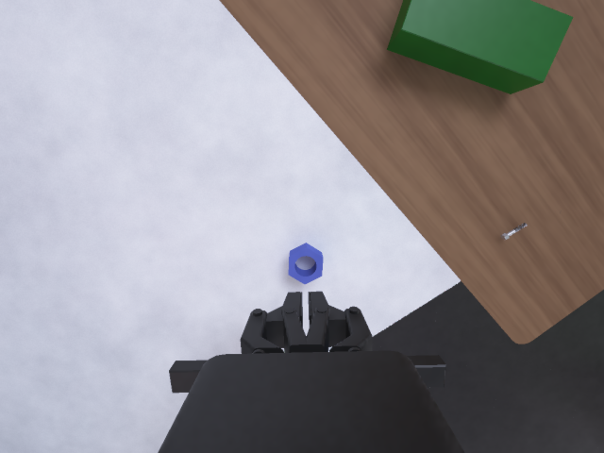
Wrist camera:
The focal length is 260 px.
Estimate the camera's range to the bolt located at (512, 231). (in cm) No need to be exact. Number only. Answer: 20
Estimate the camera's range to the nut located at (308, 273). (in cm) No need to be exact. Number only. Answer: 20
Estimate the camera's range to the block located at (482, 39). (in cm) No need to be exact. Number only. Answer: 15
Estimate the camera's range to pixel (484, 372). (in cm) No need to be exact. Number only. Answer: 126
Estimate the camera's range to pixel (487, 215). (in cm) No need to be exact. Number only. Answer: 20
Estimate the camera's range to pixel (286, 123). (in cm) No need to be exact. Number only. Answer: 18
